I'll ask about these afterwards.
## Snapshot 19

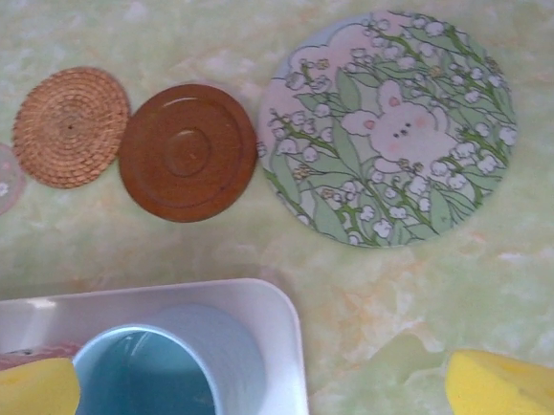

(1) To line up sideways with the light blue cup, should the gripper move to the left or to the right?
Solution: left
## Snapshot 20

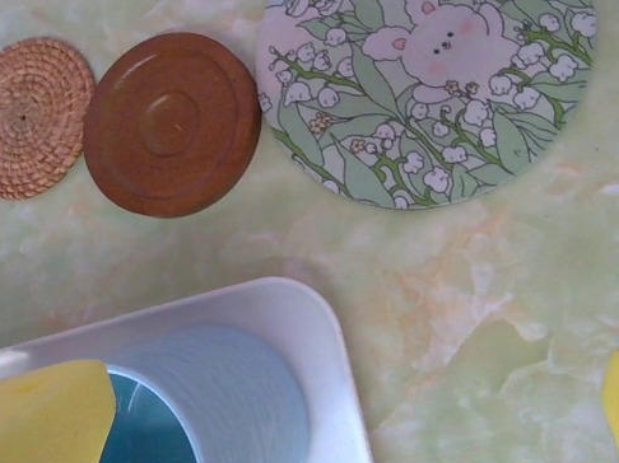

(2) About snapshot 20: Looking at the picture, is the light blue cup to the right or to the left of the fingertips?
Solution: left
